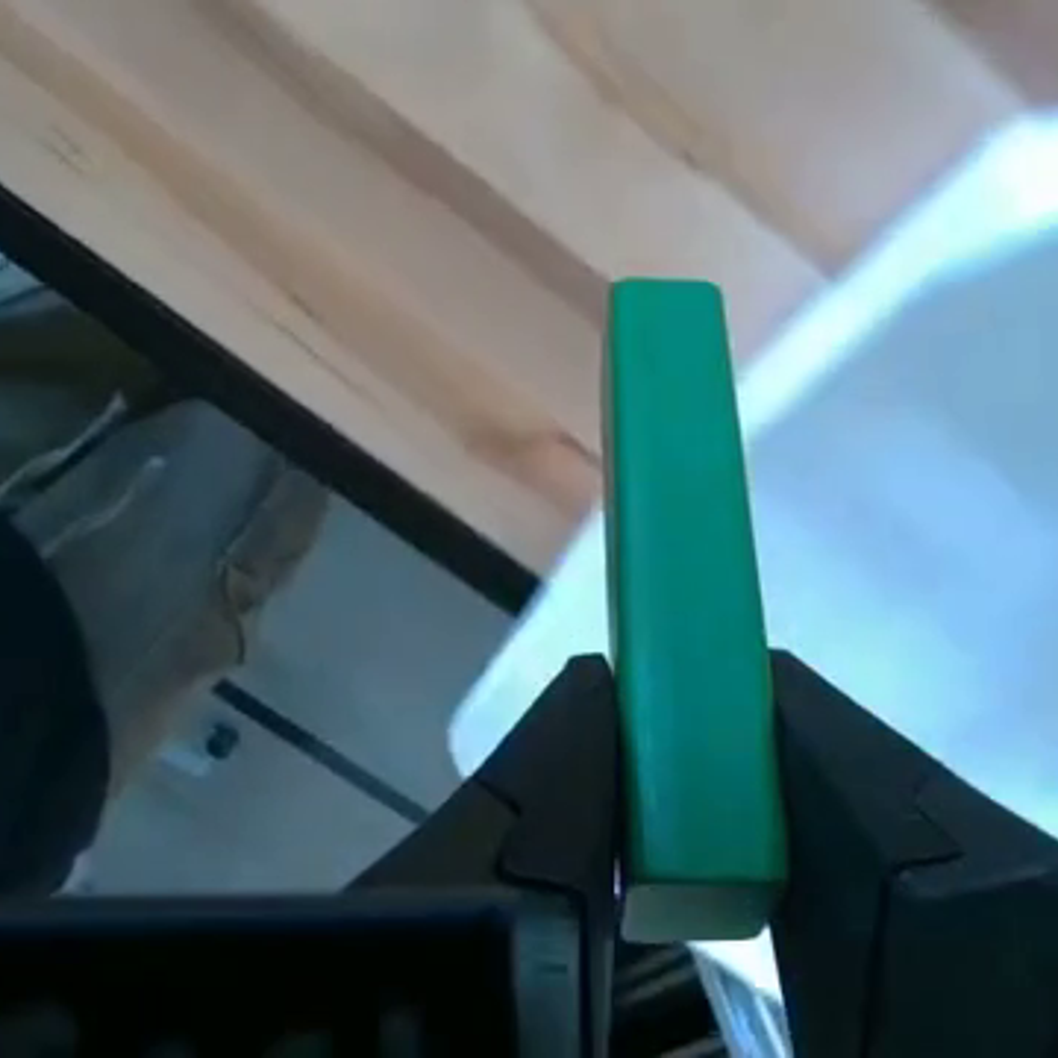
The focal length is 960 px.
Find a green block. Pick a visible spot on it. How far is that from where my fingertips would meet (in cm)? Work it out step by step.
Where the fingertips would meet: at (675, 694), depth ≈ 10.9 cm
Green block: at (706, 853), depth ≈ 7.9 cm
Ahead = object depth - fingertip depth = 7.9 - 10.9 = -3.0 cm
Right of the fingertips ≈ 0.0 cm
Down from the fingertips ≈ 0.8 cm
Straight-line distance = √(ahead² + right² + down²) = √((-3.0)² + 0.0² + 0.8²) = 3.1 cm
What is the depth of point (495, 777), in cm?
7.5
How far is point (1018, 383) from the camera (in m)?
0.219
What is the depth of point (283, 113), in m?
0.234
